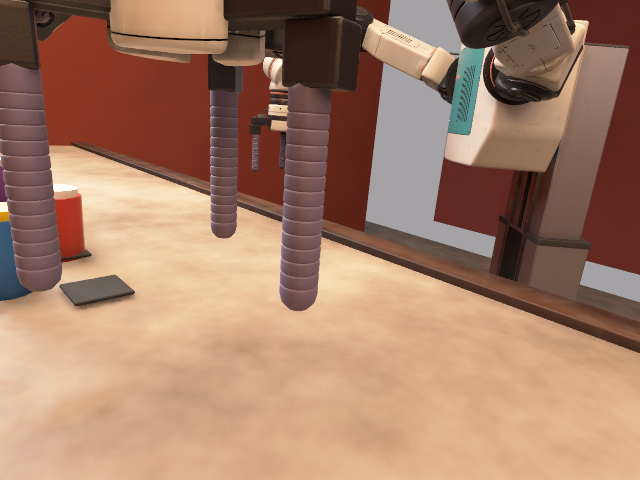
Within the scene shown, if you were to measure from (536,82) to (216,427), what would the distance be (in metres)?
0.740

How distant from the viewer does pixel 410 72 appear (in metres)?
1.258

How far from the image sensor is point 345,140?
10.802 feet

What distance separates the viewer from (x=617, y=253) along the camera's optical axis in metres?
3.856

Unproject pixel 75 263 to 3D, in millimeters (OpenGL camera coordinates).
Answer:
(-234, -23, -413)

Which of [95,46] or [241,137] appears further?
[241,137]

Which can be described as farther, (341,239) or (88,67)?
(88,67)

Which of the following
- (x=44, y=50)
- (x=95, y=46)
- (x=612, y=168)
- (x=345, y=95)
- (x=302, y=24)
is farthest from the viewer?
(x=612, y=168)

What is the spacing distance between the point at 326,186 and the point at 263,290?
292.8cm

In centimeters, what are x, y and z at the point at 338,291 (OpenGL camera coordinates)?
(1.7, -4.8, -40.0)

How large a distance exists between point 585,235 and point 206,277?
175.01 inches

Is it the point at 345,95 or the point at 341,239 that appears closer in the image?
the point at 341,239

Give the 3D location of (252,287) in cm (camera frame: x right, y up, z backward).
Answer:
(-6.2, -4.3, -39.3)

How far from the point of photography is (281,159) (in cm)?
117.6

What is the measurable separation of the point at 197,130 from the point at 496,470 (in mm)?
2486

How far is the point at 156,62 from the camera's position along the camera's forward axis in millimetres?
2202

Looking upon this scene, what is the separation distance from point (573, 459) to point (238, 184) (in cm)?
263.6

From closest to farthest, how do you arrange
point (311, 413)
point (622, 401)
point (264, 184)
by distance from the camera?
point (311, 413) < point (622, 401) < point (264, 184)

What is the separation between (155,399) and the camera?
0.769 feet

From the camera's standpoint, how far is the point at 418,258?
0.485 meters

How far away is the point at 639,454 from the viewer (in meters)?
0.224

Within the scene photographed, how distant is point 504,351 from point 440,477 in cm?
14.6

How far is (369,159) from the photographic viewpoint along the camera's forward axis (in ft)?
11.623
